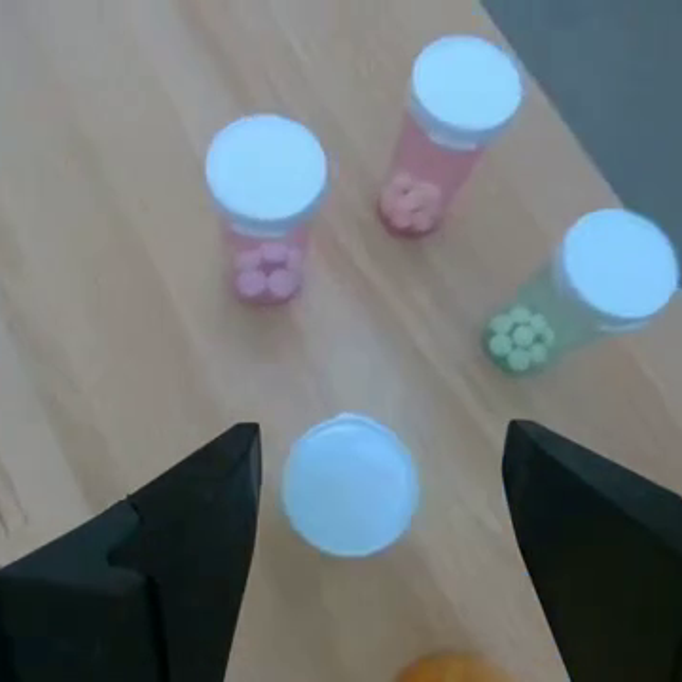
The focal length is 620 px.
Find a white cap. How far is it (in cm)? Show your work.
Position in the image: (268, 167)
Opposite edges: (233, 121), (299, 221)
Size in pixels = √((299 - 233)² + (221 - 121)²) = 120 px
Physical size ≈ 2.7 cm
Depth = focal length · physical size / size in pixels = 620 · 2.7 / 120 = 13.9 cm
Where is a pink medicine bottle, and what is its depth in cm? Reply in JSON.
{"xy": [465, 101], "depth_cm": 14.3}
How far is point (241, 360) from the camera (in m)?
0.18
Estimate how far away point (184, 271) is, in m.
0.19
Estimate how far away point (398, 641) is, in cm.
16.5
